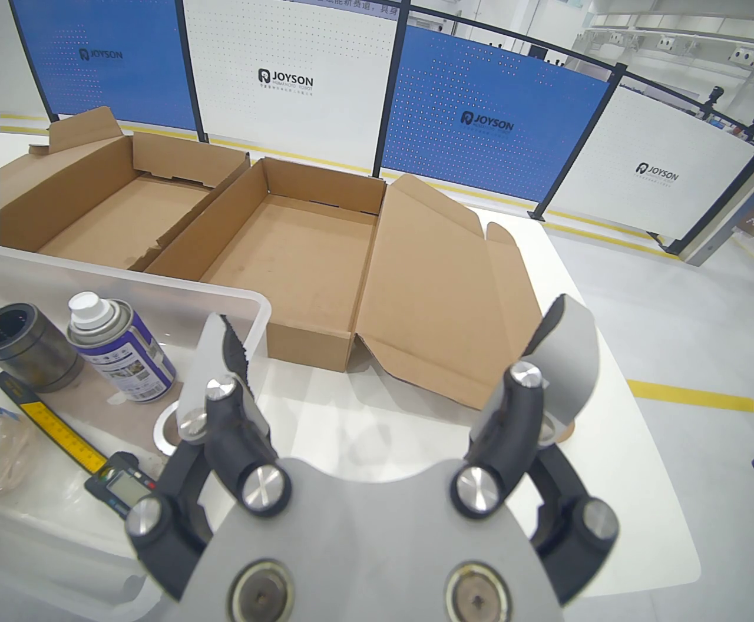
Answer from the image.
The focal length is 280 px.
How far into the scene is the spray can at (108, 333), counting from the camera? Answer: 18.2 cm.
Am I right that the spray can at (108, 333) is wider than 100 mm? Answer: No.
